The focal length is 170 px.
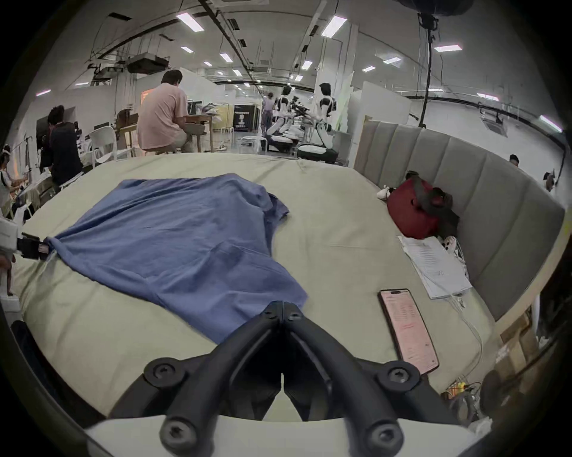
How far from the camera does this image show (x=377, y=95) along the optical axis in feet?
6.612

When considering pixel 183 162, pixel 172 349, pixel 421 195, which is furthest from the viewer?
pixel 183 162

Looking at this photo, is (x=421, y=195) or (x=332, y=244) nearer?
(x=332, y=244)

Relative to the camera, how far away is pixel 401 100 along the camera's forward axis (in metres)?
1.949

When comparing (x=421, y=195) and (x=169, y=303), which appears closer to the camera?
(x=169, y=303)

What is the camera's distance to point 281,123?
3239mm

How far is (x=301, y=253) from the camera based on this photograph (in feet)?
1.026

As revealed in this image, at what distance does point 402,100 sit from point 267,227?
11.406 feet

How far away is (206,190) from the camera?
451 millimetres

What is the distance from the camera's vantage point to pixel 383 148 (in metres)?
0.701

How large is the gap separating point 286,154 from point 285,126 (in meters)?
0.750

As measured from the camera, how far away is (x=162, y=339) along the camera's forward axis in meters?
0.143

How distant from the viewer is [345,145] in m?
2.937

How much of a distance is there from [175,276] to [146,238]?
0.437 ft

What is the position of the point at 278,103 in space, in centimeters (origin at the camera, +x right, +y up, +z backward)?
(-15.5, 259.5, -290.8)

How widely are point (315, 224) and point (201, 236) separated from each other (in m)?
0.253

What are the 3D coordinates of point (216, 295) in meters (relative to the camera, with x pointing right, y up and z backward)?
(-0.097, -0.092, -0.210)

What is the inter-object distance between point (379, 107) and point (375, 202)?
9.292ft

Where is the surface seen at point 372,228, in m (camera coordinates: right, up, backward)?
(0.234, -0.001, -0.424)

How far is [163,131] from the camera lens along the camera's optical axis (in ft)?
3.426

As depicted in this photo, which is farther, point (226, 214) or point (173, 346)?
point (226, 214)

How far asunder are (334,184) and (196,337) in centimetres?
68.1

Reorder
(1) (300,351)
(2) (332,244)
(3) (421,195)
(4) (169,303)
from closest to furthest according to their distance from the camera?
(1) (300,351)
(4) (169,303)
(2) (332,244)
(3) (421,195)
